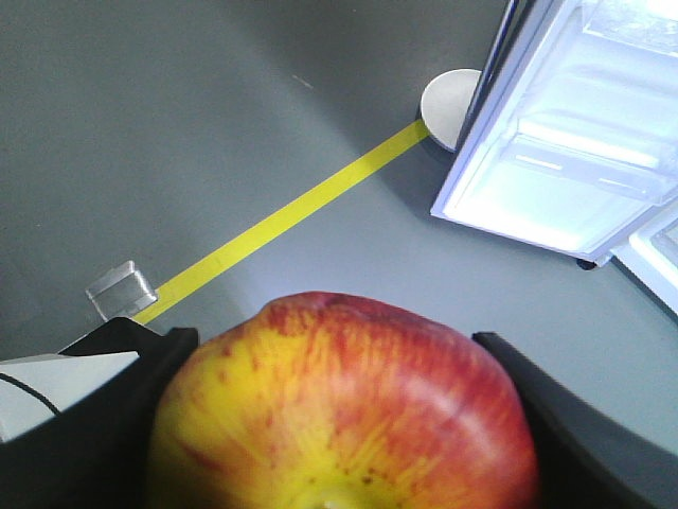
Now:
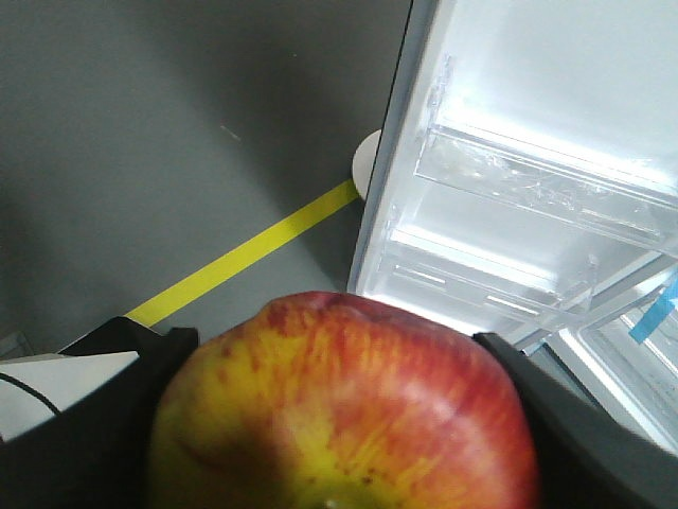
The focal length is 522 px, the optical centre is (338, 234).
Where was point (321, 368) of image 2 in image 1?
moved
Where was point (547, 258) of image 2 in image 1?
[652, 142]
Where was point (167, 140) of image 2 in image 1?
[245, 90]
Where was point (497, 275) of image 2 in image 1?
[606, 161]
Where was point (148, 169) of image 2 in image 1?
[231, 116]
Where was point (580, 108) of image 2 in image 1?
out of view
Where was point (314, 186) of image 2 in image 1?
[385, 127]
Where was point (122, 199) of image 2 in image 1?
[210, 143]
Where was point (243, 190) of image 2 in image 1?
[320, 132]
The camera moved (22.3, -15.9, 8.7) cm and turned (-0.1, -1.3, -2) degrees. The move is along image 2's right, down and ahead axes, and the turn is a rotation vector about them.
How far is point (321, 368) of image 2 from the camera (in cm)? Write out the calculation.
In image 1: it moved, so can't triangulate
Depth by eye ≈ 8.4 cm
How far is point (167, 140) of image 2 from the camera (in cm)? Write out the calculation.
In image 1: (245, 90)
Lens distortion: small
Without the rotation = (245, 90) rotated by (0.1, 1.3, 2) degrees = (262, 87)
Parallax in x = 262 - 167 = 95 px
Pixels from centre = 262 - 338 = -76 px
Depth = (focal length * move right - pixels from centre * move ahead) / parallax = (522 * 22.3 - (-76) * 8.7) / 95 = (11640.6 - (-661.2)) / 95 = 12301.8 / 95 = 129.5 cm
